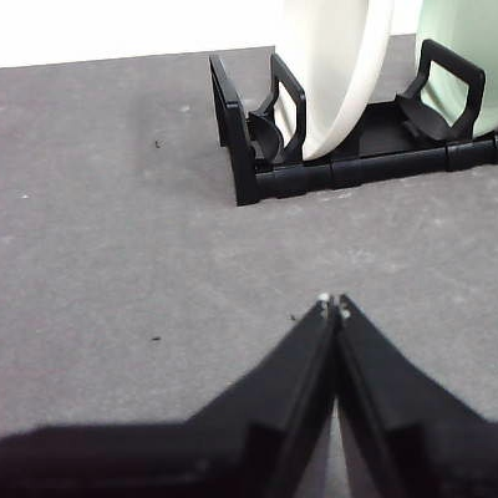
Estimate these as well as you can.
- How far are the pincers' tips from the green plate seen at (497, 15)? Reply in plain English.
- Approximately 43.0 centimeters.
